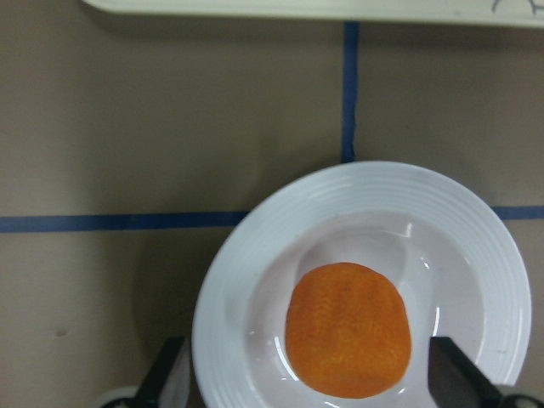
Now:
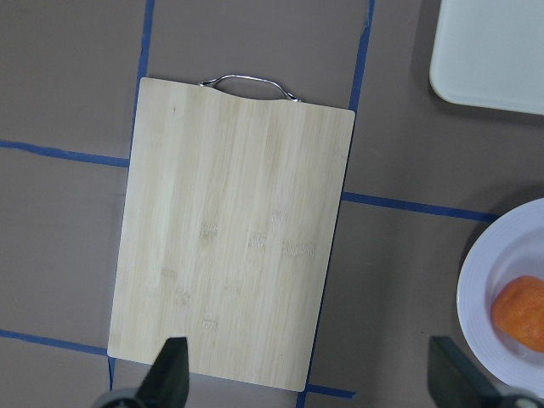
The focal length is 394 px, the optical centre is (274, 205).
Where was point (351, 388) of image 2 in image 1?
out of view
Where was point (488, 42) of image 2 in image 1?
out of view
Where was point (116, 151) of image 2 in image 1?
out of view
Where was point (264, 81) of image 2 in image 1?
out of view
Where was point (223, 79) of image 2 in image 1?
out of view
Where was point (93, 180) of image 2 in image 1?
out of view
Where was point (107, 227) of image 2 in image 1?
out of view
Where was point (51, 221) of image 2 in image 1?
out of view
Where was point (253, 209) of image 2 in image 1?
out of view
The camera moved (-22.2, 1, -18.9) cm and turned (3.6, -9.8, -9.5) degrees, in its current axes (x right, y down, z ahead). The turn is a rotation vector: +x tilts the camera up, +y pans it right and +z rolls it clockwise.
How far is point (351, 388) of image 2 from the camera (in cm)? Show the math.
In image 1: out of view, so can't triangulate
Depth by eye ≈ 47.9 cm
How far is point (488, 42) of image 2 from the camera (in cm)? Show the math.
In image 1: out of view, so can't triangulate
Depth by eye ≈ 42.2 cm
